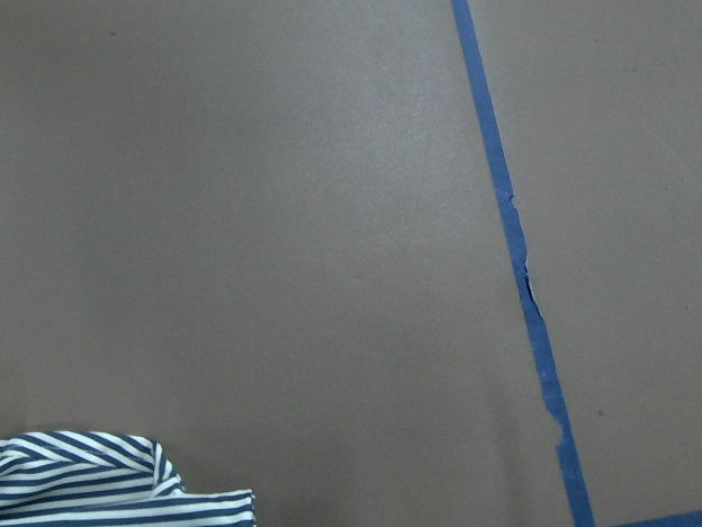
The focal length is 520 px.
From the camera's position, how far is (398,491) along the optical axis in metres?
0.259

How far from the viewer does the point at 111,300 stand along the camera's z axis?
285 millimetres

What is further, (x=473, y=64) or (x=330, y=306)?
(x=473, y=64)

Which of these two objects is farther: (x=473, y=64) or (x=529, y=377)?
(x=473, y=64)

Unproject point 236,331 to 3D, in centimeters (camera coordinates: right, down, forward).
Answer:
(-6.1, 3.7, 28.0)

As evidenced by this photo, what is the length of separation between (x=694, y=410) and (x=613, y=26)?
227 millimetres

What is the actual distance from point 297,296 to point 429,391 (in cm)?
8.6

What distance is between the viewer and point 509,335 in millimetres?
275

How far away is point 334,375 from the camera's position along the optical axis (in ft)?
0.895

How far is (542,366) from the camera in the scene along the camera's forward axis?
271 millimetres

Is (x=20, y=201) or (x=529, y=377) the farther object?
(x=20, y=201)

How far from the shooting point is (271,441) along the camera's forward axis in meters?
0.266

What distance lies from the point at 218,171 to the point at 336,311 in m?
0.107

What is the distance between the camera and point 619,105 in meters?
0.305

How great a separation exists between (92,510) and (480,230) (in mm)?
243

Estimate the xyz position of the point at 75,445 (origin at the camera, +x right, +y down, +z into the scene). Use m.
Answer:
(-0.138, 0.091, 0.260)

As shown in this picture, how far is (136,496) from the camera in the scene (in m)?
0.258

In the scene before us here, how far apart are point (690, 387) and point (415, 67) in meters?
0.232

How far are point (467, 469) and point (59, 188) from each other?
0.273 metres

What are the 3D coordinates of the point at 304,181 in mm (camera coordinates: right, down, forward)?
(-27, -47, 299)

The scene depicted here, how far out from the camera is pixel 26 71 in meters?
0.320
